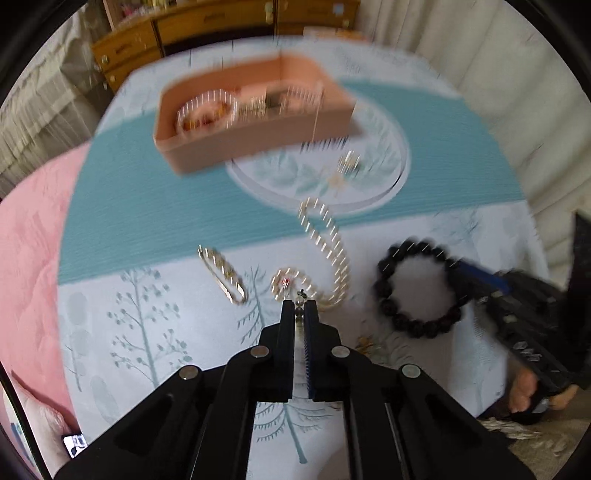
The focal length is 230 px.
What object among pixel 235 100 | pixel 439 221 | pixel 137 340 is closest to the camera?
pixel 137 340

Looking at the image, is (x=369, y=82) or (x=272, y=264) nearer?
(x=272, y=264)

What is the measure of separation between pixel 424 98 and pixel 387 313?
0.347 meters

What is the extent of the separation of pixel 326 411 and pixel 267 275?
0.375ft

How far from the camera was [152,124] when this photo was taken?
217mm

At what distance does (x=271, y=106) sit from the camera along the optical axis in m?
0.210

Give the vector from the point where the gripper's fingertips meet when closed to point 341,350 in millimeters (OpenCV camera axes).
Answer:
(18, 3, -52)

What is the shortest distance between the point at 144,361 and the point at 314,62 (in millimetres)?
342

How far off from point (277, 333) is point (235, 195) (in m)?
0.131

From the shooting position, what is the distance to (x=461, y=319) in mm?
161

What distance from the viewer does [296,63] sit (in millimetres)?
210

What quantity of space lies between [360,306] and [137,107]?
39.3 centimetres

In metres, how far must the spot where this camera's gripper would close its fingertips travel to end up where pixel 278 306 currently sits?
0.033

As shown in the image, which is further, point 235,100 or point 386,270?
point 235,100

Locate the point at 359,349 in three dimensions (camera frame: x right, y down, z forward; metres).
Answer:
(0.048, 0.073, 0.153)

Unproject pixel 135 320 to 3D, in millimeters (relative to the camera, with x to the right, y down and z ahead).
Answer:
(-133, 58, 149)

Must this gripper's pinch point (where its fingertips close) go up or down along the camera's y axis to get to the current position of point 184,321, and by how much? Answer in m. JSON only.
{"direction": "down", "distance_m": 0.019}

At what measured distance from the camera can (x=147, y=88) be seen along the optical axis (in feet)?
0.814

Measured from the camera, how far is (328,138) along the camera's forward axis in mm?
207

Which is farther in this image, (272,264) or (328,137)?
(328,137)

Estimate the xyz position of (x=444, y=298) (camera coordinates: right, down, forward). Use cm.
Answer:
(13.4, 4.3, 16.7)

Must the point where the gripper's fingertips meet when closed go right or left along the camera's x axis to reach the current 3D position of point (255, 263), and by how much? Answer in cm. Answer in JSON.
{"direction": "left", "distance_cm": 2.9}

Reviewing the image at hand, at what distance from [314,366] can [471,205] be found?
0.830 ft

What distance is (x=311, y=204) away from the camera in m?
0.187

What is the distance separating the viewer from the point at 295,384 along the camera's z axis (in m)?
0.143

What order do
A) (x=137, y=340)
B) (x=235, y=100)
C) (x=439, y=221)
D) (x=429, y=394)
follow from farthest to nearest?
(x=235, y=100), (x=439, y=221), (x=137, y=340), (x=429, y=394)

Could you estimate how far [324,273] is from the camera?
17.0 cm
